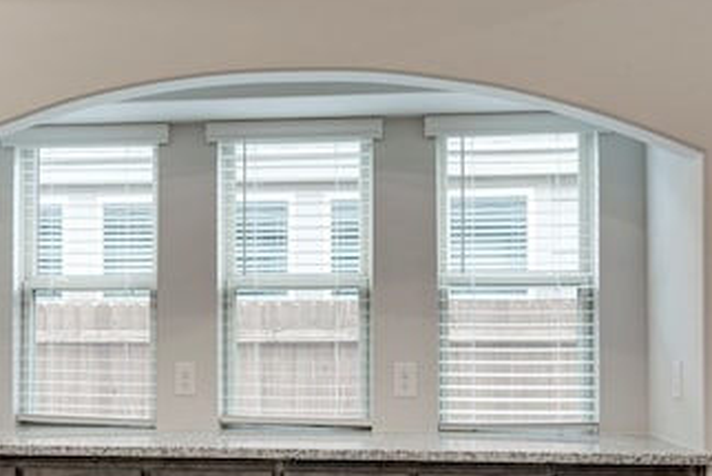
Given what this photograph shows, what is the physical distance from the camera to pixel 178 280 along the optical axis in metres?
4.14

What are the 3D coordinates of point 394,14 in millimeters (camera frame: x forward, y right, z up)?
(3500, 120, 734)

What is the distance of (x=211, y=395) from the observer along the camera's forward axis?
4.09 metres

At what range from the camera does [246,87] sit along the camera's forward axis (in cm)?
385

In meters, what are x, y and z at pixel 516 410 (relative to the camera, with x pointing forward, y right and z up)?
(4.10, 0.63, -0.68)

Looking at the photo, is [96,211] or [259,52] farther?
[96,211]

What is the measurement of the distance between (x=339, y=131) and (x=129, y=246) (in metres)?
0.98

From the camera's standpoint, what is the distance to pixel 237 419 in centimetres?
413

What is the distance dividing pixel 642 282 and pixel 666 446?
73cm

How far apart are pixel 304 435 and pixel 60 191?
1444 millimetres

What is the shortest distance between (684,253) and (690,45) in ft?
2.23

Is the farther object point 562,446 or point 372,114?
point 372,114

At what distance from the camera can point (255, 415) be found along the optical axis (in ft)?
13.6

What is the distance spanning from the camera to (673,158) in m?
3.77

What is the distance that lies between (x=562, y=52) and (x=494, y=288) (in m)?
1.05

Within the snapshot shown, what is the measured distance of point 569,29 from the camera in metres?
3.49

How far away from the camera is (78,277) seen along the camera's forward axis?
13.7 ft

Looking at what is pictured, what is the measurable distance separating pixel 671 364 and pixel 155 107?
6.97 ft

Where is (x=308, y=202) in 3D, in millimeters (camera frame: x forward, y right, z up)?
(4217, -197, 143)

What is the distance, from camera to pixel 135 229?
4.21 meters

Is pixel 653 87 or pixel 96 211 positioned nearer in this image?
pixel 653 87
